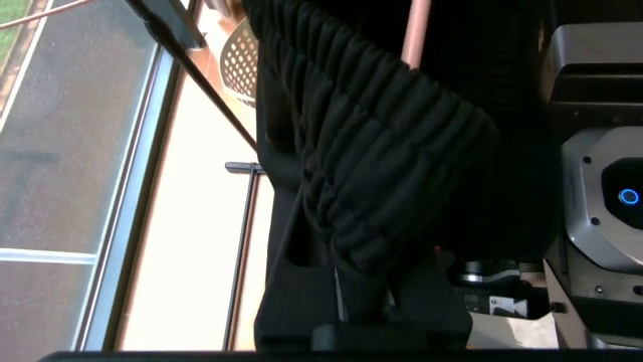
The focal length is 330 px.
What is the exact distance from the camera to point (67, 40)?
1.01 m

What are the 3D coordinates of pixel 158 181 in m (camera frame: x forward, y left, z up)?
(1.304, 0.646, -0.004)

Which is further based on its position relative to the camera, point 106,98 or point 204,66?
point 204,66

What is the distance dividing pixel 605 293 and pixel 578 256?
3.5 centimetres

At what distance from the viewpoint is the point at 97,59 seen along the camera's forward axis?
1.13 meters

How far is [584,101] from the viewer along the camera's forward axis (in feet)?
1.14

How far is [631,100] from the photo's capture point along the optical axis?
0.34 metres

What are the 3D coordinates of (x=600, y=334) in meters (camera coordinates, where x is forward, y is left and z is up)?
(0.274, -0.238, -0.131)

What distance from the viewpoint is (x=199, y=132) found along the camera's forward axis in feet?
4.42

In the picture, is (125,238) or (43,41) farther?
(125,238)

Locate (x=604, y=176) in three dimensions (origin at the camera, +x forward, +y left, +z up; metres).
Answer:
(0.319, -0.281, 0.004)

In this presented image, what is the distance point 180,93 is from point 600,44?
1426 millimetres

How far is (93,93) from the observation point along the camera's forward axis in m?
1.12

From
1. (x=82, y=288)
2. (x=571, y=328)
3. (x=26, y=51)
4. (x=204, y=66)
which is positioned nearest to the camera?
(x=571, y=328)

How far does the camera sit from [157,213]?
126.5cm

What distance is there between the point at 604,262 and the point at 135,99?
4.931ft

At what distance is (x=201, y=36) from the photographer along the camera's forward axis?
1.47 metres

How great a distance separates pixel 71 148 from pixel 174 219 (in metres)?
0.41

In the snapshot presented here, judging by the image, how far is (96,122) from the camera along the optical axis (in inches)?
44.87

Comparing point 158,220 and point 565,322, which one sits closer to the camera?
point 565,322

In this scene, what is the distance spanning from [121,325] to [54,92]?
0.81 meters

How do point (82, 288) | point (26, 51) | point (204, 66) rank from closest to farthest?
point (26, 51)
point (82, 288)
point (204, 66)

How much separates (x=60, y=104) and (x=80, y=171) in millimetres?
223
